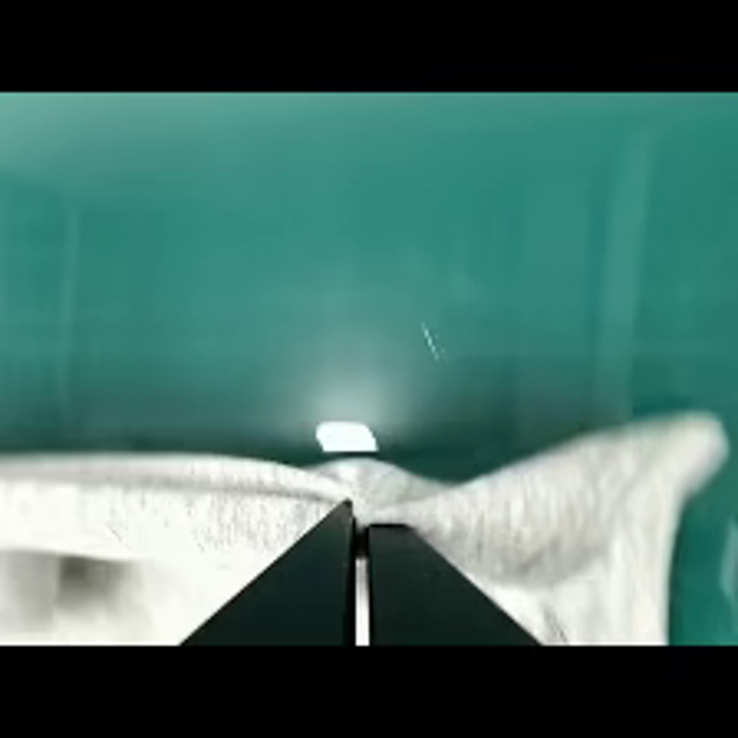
How far is point (225,364) located from point (426,558)?
Options: 13.9 inches | 6.4 inches | 66.3 inches | 30.4 inches
Answer: 6.4 inches
How far away from the viewer does point (387,604) sit?
Options: 1.2 inches | 4.8 inches | 2.4 inches
Answer: 4.8 inches
Which object lies further away from the lens, point (271,278) or point (426,558)?
Options: point (271,278) | point (426,558)
Answer: point (271,278)
How far from the camera would you say point (225,364) is?
Options: 67.0 inches | 11.1 inches | 20.2 inches | 36.8 inches
Answer: 11.1 inches
